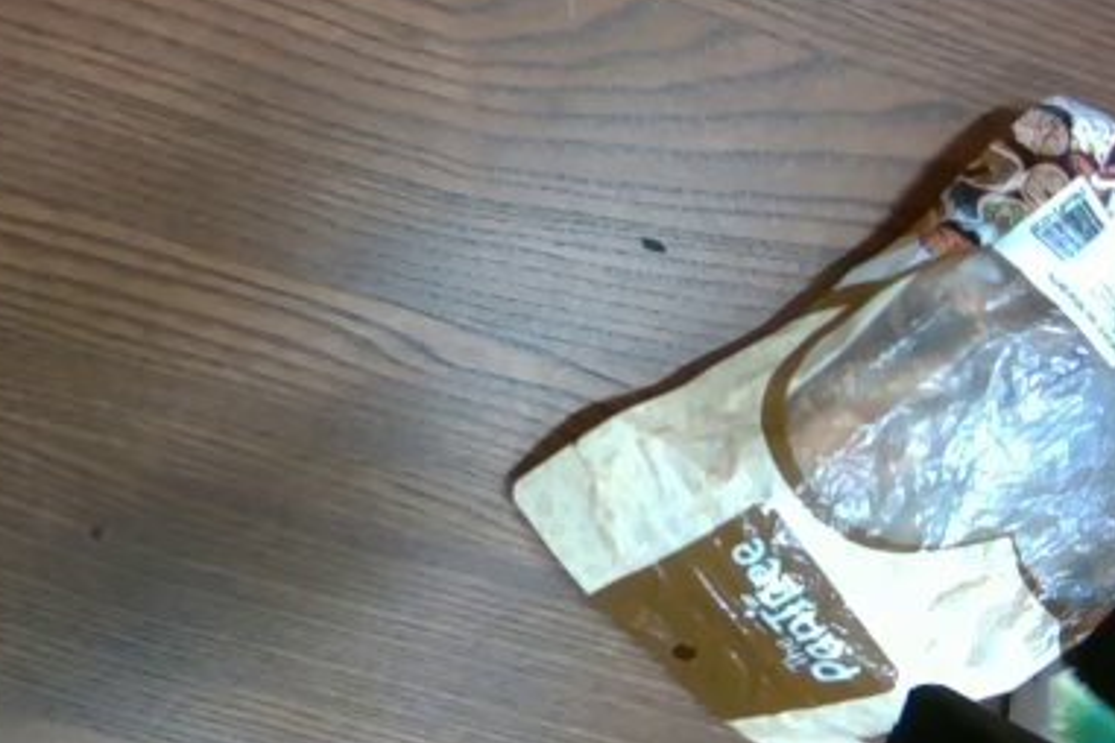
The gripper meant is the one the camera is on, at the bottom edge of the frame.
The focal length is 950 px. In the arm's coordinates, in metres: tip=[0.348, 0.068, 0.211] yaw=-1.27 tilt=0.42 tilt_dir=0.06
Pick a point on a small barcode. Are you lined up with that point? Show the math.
Small barcode: at (1072, 226)
Where the gripper would land: (356, 459)
Error right in the image ~ 0.217 m
Error up in the image ~ 0.075 m
Image right, in the arm's axes = (cos(yaw), sin(yaw)) = (cos(-1.27), sin(-1.27)) = (0.296, -0.955)
Image up, in the arm's axes = (-sin(yaw), cos(yaw)) = (0.955, 0.296)
Move = error right * image right + error up * image up = 0.217 * (0.296, -0.955) + 0.075 * (0.955, 0.296) = (0.136, -0.185) m
New position = tip + move = (0.348, 0.068) + (0.136, -0.185) = (0.484, -0.117) m
Length of the move = sqrt(0.136**2 + (-0.185)**2) = 0.230 m
Lined up (within 0.02 m)? 0.230 >= 0.02, so no
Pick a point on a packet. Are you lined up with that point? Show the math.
Packet: at (864, 519)
Where the gripper would land: (356, 459)
Error right in the image ~ 0.148 m
Error up in the image ~ -0.012 m
Image right, in the arm's axes = (cos(yaw), sin(yaw)) = (cos(-1.27), sin(-1.27)) = (0.296, -0.955)
Image up, in the arm's axes = (-sin(yaw), cos(yaw)) = (0.955, 0.296)
Move = error right * image right + error up * image up = 0.148 * (0.296, -0.955) + (-0.012) * (0.955, 0.296) = (0.032, -0.145) m
New position = tip + move = (0.348, 0.068) + (0.032, -0.145) = (0.380, -0.077) m
Length of the move = sqrt(0.032**2 + (-0.145)**2) = 0.148 m
Lined up (within 0.02 m)? 0.148 >= 0.02, so no
